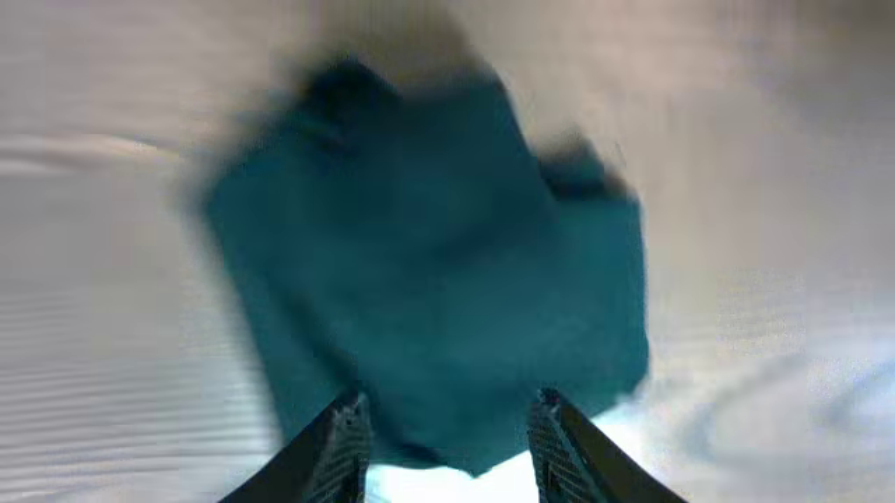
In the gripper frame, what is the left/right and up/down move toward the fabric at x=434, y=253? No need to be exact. Left 1 cm, then down 4 cm
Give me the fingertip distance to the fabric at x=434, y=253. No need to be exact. About 15 cm
